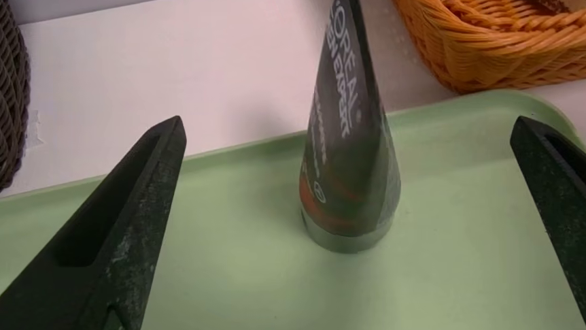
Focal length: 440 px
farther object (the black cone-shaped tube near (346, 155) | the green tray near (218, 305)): the green tray
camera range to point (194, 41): 12 in
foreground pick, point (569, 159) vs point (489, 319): point (569, 159)
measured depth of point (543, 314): 8 in
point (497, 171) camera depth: 10 in
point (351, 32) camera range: 5 in
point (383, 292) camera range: 8 in
